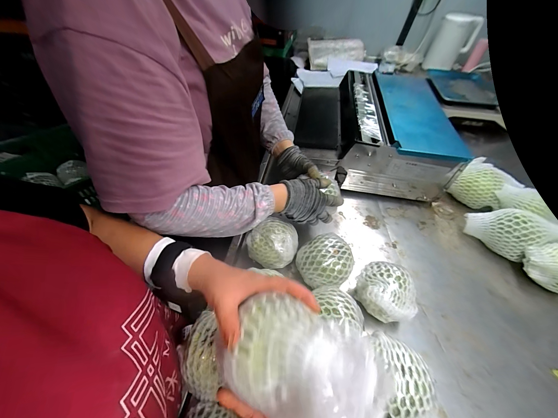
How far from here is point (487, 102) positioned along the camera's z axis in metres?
0.870

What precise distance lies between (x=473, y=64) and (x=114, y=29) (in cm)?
162.7

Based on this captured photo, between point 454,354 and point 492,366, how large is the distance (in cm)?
6.2

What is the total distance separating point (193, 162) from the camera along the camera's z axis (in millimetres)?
335

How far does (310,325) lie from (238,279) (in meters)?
0.100

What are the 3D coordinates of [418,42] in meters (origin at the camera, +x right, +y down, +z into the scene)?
(0.743, -0.889, 1.253)

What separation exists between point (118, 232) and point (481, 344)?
0.651 m

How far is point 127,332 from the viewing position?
0.205 meters

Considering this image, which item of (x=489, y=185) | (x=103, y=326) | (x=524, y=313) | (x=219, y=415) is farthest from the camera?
(x=489, y=185)

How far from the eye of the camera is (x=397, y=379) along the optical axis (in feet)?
1.054

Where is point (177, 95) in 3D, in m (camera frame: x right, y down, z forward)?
(-0.125, -0.140, 0.290)

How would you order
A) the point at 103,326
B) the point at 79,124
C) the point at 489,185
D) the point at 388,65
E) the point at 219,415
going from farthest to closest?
the point at 388,65
the point at 489,185
the point at 219,415
the point at 79,124
the point at 103,326

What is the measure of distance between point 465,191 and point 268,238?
0.558 m

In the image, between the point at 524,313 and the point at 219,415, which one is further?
the point at 524,313

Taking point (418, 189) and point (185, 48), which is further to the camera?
point (418, 189)

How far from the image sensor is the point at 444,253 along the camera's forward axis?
1.860 ft

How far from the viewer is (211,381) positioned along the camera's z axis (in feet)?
1.046

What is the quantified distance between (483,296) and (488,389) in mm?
180

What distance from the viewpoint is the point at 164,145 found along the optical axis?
0.956ft

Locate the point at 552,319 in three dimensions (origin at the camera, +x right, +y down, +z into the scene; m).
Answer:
(0.554, 0.225, 0.475)

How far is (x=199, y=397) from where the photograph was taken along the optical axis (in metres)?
0.333

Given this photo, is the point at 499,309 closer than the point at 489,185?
Yes

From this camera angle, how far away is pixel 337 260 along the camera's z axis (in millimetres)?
440
